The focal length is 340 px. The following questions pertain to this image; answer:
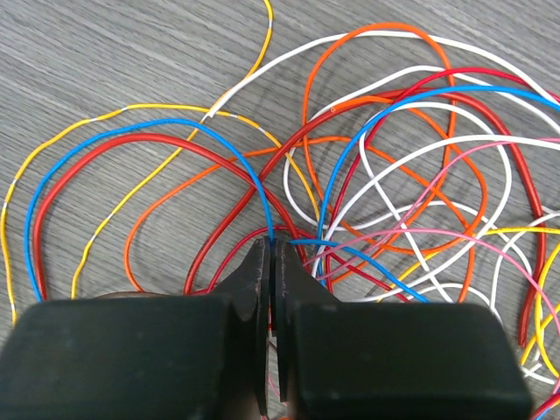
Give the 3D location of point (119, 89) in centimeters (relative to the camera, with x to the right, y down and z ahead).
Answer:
(-7.0, -5.1, 14.6)

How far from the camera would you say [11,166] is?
0.152 metres

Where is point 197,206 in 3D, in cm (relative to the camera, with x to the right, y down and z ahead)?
(-3.8, -0.1, 15.4)

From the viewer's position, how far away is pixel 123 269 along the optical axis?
16.0 cm

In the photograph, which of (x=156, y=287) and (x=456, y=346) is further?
(x=156, y=287)

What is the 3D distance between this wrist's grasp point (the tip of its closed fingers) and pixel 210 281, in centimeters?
3.5

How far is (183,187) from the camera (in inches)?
5.96

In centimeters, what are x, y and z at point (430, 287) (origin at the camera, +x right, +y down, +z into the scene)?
(6.7, 3.5, 15.4)

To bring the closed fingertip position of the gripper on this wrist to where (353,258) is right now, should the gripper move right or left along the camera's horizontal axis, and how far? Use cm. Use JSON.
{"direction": "right", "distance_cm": 3.4}

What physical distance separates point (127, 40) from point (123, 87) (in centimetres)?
1.9

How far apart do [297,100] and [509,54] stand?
9.0 cm

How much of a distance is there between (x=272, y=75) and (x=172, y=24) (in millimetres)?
46

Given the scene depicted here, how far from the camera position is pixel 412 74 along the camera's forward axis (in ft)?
0.468

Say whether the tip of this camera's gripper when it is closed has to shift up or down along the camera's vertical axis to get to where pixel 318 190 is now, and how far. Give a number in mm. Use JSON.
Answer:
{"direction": "up", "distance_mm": 26}

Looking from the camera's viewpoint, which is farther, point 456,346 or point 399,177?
point 399,177

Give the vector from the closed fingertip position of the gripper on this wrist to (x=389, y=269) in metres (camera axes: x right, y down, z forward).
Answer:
(0.052, 0.009, 0.004)

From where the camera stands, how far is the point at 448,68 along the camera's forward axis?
0.138 meters

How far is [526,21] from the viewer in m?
0.139

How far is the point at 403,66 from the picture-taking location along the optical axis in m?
0.142

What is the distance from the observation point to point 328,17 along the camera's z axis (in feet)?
0.459

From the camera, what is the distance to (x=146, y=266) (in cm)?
15.9

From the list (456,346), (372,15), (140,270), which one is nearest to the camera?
(456,346)

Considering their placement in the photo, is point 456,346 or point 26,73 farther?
point 26,73

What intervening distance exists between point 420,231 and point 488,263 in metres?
0.046

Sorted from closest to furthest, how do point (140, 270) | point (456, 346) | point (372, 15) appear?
point (456, 346) → point (372, 15) → point (140, 270)

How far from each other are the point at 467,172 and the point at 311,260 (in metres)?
0.079

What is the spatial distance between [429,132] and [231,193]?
0.294ft
